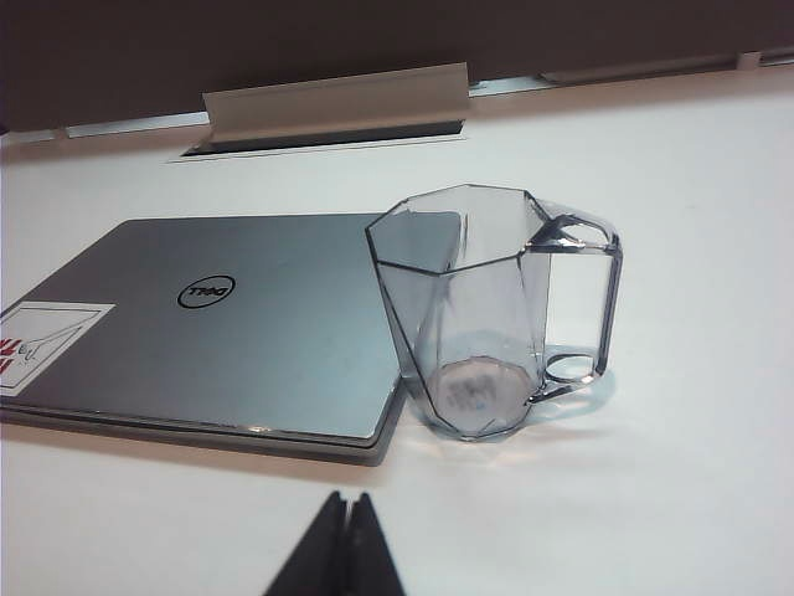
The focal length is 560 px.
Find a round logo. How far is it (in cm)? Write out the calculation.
Location: (207, 294)
Opposite edges: (177, 302), (234, 281)
Apparent span = √((234 - 177)² + (302 - 281)²) = 61 px
Actual span ≈ 4.0 cm
Distance from the camera = focal length · actual span / apparent span = 560 · 4.0 / 61 = 36.7 cm
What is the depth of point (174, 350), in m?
0.345
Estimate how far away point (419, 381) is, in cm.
26.1
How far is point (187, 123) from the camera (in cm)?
85.8
